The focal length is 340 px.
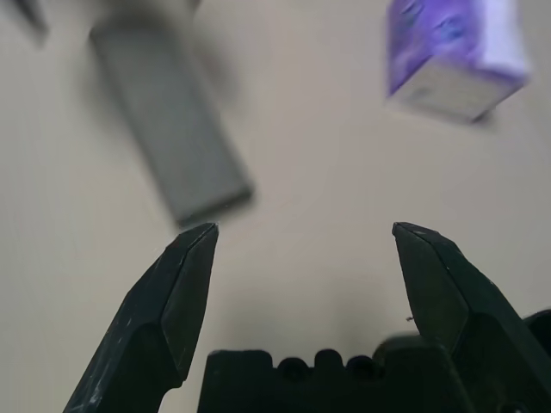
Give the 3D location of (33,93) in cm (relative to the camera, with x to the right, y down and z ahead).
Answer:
(-16.2, -7.6, 23.2)

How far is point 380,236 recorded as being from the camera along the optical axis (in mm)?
266

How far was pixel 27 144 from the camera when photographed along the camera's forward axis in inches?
8.62

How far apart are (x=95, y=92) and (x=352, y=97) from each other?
21.1 cm

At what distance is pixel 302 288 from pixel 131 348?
0.18 metres

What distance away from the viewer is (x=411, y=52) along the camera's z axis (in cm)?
29.4

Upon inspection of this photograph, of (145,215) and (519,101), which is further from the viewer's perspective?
(519,101)

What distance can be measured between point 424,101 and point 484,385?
29.1cm

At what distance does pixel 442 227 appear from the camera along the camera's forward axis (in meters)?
0.28

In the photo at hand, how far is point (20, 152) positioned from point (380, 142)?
0.27m

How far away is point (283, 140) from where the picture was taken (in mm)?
273

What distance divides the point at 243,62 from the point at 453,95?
0.19m

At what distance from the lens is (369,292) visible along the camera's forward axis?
24.8cm

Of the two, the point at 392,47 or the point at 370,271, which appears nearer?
the point at 370,271

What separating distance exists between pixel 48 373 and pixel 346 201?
0.22m

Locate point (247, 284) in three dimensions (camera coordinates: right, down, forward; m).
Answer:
(-0.015, 0.053, 0.227)

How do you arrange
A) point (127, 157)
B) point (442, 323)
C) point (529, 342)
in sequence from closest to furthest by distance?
1. point (529, 342)
2. point (442, 323)
3. point (127, 157)

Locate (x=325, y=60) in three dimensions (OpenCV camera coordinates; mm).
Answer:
(52, -134, 317)

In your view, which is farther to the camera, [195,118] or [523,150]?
[523,150]

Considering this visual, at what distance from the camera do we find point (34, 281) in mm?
194

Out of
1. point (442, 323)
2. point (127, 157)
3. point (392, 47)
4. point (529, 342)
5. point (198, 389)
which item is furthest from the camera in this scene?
point (392, 47)

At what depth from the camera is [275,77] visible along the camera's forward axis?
0.29 m

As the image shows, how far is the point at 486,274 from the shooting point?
0.921ft
